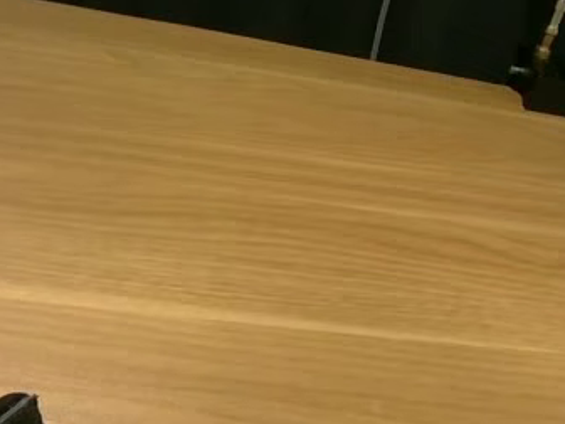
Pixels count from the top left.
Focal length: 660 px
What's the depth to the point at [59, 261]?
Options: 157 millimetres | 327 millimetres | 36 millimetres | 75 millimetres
327 millimetres
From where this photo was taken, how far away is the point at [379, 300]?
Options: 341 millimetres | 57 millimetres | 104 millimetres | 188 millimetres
341 millimetres
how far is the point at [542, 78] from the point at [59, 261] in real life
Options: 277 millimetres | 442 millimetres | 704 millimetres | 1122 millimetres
442 millimetres
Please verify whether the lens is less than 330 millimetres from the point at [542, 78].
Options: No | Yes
No
